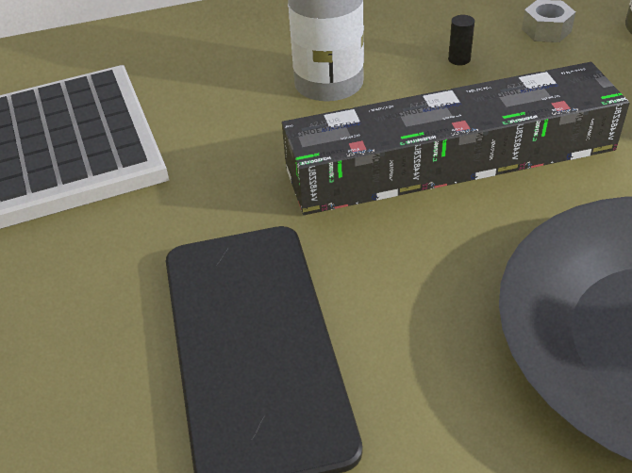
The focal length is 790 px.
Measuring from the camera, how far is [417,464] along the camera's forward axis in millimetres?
355

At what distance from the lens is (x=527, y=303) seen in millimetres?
398

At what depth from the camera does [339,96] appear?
21.88 inches

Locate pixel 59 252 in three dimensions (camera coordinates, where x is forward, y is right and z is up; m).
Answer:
(0.462, -0.152, -0.010)

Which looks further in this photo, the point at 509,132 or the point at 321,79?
the point at 321,79

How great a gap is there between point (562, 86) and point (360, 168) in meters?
0.141

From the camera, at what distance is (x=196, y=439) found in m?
0.359

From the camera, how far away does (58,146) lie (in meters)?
0.510

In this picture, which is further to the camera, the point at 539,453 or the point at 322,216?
the point at 322,216

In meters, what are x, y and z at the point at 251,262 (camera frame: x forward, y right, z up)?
(0.438, -0.036, -0.014)

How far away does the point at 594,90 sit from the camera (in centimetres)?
48.6

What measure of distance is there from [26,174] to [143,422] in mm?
200

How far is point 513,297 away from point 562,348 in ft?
0.111

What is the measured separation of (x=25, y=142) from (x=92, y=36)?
0.161 metres

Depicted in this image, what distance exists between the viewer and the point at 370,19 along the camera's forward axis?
634 millimetres

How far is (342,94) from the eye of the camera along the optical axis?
55.6 cm

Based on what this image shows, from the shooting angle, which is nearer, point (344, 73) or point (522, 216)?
point (522, 216)
